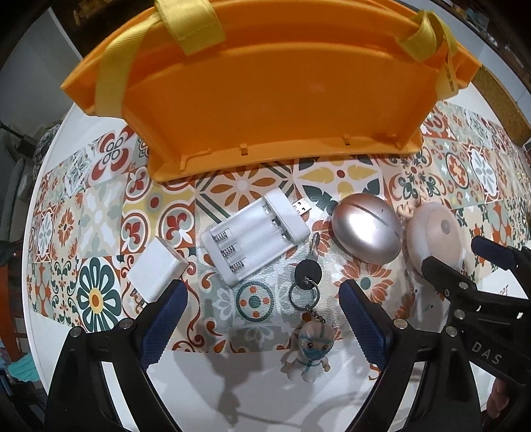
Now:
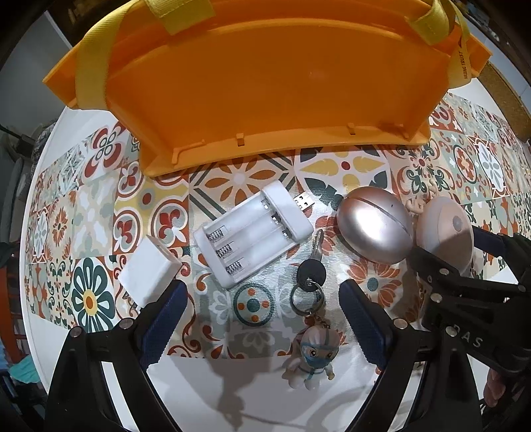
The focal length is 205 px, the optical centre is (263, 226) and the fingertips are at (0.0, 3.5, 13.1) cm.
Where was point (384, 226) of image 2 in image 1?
[376, 230]
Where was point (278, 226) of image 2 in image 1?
[278, 229]
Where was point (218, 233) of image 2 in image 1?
[223, 235]
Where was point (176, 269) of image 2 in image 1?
[182, 268]
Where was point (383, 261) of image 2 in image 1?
[374, 262]
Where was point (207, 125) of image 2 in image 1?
[213, 135]
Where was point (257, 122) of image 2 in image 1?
[259, 133]
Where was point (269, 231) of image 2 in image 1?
[269, 233]
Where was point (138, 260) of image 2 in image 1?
[147, 259]
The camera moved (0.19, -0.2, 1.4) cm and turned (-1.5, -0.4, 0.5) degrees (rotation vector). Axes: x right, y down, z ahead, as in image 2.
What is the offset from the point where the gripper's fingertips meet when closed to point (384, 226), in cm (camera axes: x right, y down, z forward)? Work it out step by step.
Same point in image 1: (376, 230)
Lens distortion: too large to triangulate
Depth by eye: about 11.8 cm
Right of the camera: about 8.0 cm
Down from the camera: about 0.0 cm
From the fingertips = (right, down, depth) - fingertips = (8.0, 0.0, 11.8) - (0.0, 3.5, 13.1) = (8.0, -3.5, -1.3) cm
Between the fingers? no
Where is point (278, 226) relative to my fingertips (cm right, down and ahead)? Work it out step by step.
Same point in image 1: (278, 229)
Lens distortion: small
With the camera's turn undone = (278, 229) rotated by (1.5, 0.4, -0.5) degrees = (279, 223)
Parallax in y = 223 - 226 = -3 px, too small to triangulate
Depth by eye: about 14.8 cm
Right of the camera = (x - centre x) * depth / focal length = (278 - 263) * 14.8 / 205 = 1.1 cm
Down from the camera = (y - centre y) * depth / focal length = (226 - 226) * 14.8 / 205 = 0.0 cm
From the fingertips = (right, down, depth) - fingertips = (1.1, 0.0, 14.8) - (0.0, 3.5, 13.1) = (1.1, -3.5, 1.7) cm
Between the fingers? no
